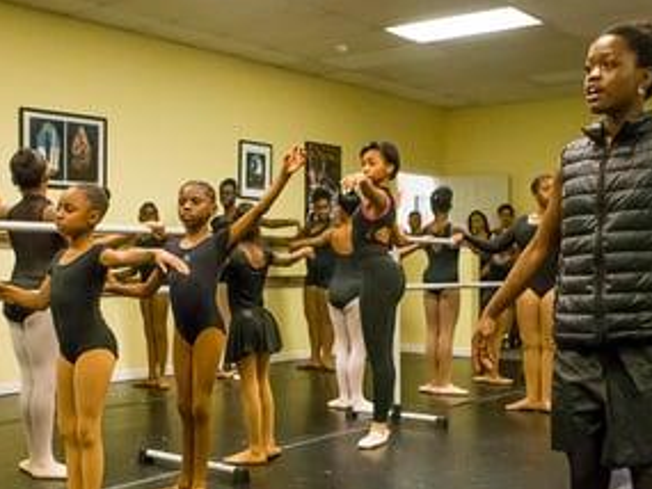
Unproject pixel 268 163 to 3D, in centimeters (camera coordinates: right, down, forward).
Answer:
(-54, -77, 868)

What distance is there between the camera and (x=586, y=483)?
78.9 inches

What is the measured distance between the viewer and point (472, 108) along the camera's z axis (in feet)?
36.4

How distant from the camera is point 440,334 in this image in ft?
20.9

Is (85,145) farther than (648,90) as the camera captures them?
Yes

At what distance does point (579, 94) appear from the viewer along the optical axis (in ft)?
33.4

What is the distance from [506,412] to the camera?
217 inches

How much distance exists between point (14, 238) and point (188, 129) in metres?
4.14

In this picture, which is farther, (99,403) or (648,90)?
(99,403)

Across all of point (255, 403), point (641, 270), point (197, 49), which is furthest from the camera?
point (197, 49)

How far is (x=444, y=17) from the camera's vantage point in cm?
709

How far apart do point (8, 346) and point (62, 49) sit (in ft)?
7.41

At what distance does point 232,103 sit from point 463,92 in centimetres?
304

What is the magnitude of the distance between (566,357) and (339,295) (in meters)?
3.25

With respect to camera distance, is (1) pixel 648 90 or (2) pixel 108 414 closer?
(1) pixel 648 90

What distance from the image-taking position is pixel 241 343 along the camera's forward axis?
157 inches

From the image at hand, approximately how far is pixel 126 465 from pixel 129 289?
104cm

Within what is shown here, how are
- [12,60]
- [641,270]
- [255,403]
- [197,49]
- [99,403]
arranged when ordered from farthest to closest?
1. [197,49]
2. [12,60]
3. [255,403]
4. [99,403]
5. [641,270]

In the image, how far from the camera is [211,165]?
8.11m

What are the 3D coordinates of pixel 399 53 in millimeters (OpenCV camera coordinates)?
(671, -1730, 8274)

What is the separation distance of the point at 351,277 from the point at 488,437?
1.28m

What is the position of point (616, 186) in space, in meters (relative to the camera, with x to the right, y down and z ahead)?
(0.65, -0.13, 2.00)

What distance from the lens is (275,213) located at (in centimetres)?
874
